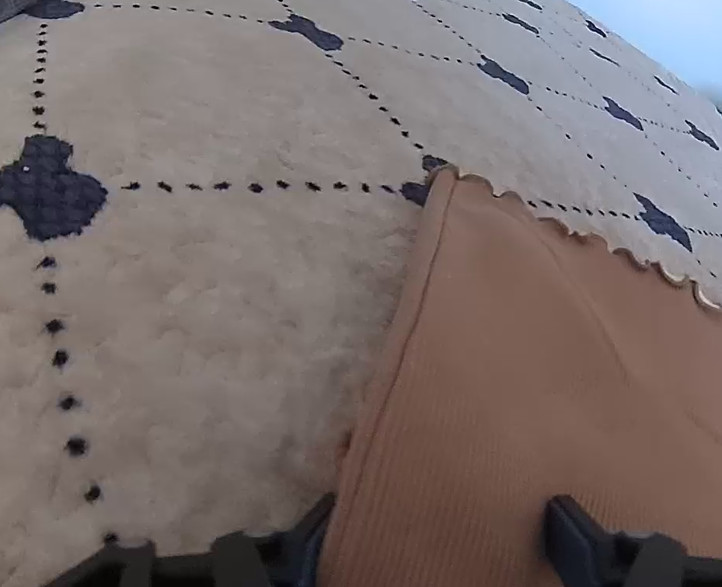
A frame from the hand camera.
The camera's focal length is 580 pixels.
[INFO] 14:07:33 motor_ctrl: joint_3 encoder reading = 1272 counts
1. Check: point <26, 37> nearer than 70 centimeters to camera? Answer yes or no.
yes
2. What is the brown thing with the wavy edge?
It is a piece of ribbed cloth, probably a garment.
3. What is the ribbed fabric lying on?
The ribbed fabric is lying on a fluffy surface patterned with dotted lines and dark shapes.
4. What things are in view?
Brown ribbed cloth, cream patterned fleecy fabric, dark gripper fingers
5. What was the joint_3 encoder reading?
1272 counts
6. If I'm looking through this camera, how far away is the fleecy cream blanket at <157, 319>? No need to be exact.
I'd estimate 18 centimeters.
